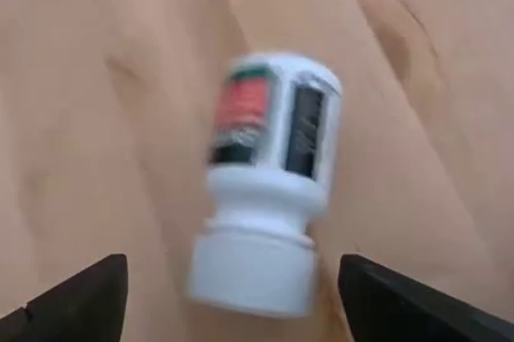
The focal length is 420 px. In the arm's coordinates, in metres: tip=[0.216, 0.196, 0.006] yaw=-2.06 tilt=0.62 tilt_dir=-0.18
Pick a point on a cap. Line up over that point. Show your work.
Cap: at (251, 265)
Where the gripper would land: (239, 269)
Error right in the image ≈ 0.004 m
Error up in the image ≈ 0.000 m
Image right, in the arm's axes = (cos(yaw), sin(yaw)) = (cos(-2.06), sin(-2.06)) = (-0.470, -0.883)
Image up, in the arm's axes = (-sin(yaw), cos(yaw)) = (0.883, -0.470)
Move = error right * image right + error up * image up = 0.004 * (-0.470, -0.883) + 0.000 * (0.883, -0.470) = (-0.002, -0.004) m
Target = tip + move = (0.216, 0.196) + (-0.002, -0.004) = (0.214, 0.192) m
Length of the move = sqrt((-0.002)^2 + (-0.004)^2) = 0.004 m
Lined up already (within 0.02 m)? 0.004 < 0.02, so yes
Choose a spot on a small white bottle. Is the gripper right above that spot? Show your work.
Small white bottle: at (277, 113)
Where the gripper would land: (239, 269)
Error right in the image ≈ 0.012 m
Error up in the image ≈ 0.038 m
Image right, in the arm's axes = (cos(yaw), sin(yaw)) = (cos(-2.06), sin(-2.06)) = (-0.470, -0.883)
Image up, in the arm's axes = (-sin(yaw), cos(yaw)) = (0.883, -0.470)
Move = error right * image right + error up * image up = 0.012 * (-0.470, -0.883) + 0.038 * (0.883, -0.470) = (0.028, -0.028) m
Target = tip + move = (0.216, 0.196) + (0.028, -0.028) = (0.244, 0.168) m
Length of the move = sqrt(0.028^2 + (-0.028)^2) = 0.040 m
Lined up (within 0.02 m)? 0.040 >= 0.02, so no
